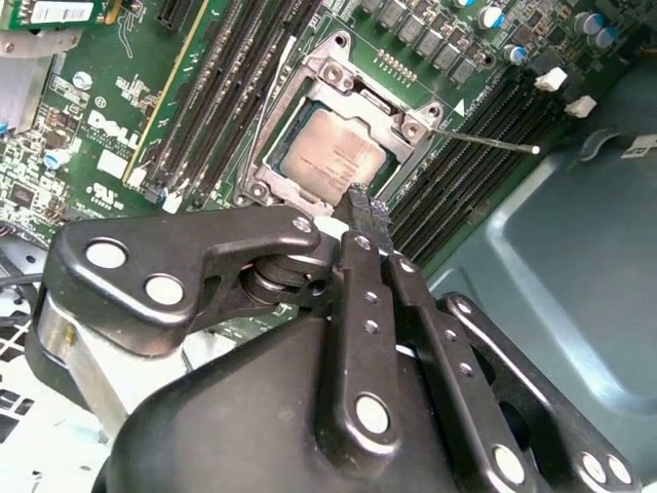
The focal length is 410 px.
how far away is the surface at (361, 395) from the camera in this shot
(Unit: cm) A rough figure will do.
6 cm.
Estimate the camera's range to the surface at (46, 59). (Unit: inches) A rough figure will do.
7 in.
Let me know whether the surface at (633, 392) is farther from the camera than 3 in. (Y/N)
Y.
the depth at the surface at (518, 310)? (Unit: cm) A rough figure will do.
18 cm.
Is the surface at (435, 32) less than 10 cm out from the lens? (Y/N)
N.
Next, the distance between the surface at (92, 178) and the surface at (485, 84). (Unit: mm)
207 mm.
